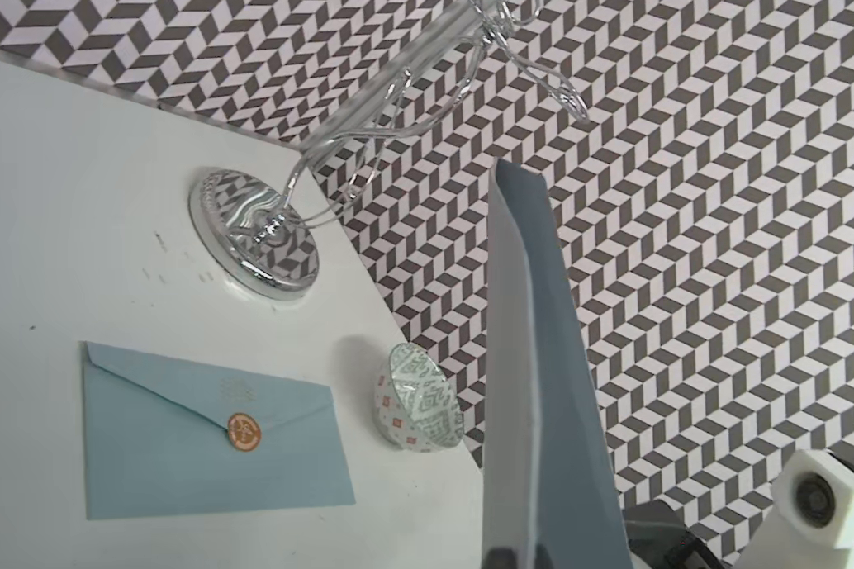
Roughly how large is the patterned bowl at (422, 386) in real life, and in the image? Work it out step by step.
Physical span ≈ 11.2 cm
Opposite edges: (400, 345), (427, 451)
Apparent span = √((427 − 400)² + (451 − 345)²) = 109 px
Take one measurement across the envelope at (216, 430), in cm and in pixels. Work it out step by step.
Physical span ≈ 10.6 cm
Opposite edges: (213, 366), (221, 511)
Apparent span = √((221 − 213)² + (511 − 366)²) = 145 px
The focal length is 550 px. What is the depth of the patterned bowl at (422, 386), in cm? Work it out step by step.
Distance from the camera = focal length × physical span / apparent span = 550 × 11.2 / 109 = 56.5 cm
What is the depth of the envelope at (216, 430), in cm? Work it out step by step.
Distance from the camera = focal length × physical span / apparent span = 550 × 10.6 / 145 = 40.2 cm
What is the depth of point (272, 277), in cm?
55.1
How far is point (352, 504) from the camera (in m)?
0.50
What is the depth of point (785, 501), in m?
0.26
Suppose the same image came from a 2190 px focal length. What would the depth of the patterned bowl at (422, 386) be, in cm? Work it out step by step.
Distance from the camera = focal length × physical span / apparent span = 2190 × 11.2 / 109 = 225.0 cm
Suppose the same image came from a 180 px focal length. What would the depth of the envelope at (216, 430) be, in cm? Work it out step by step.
Distance from the camera = focal length × physical span / apparent span = 180 × 10.6 / 145 = 13.2 cm
